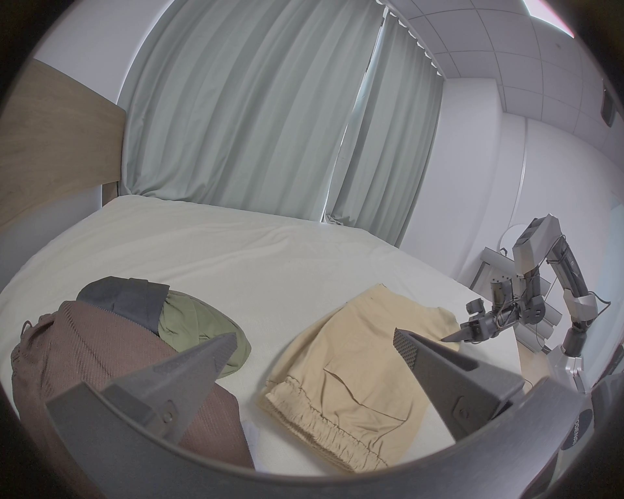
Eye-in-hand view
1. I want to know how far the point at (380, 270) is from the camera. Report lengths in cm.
approx. 68.1 cm
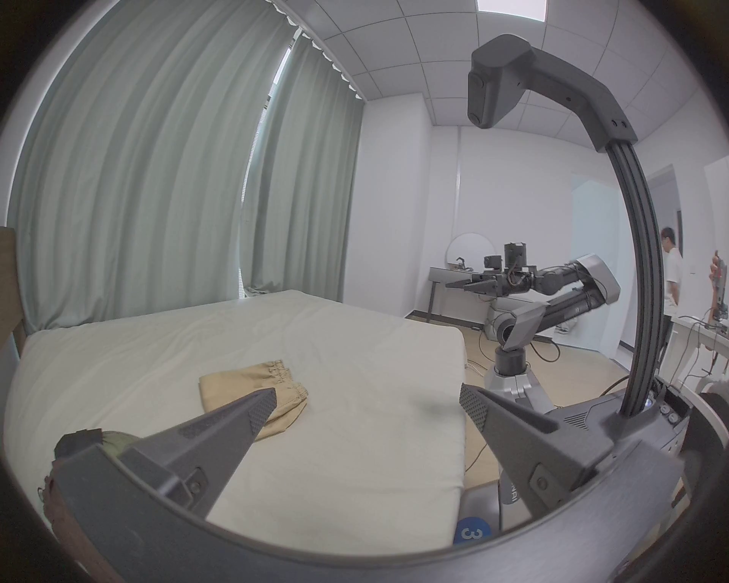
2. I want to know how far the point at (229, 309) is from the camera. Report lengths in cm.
approx. 104.4 cm
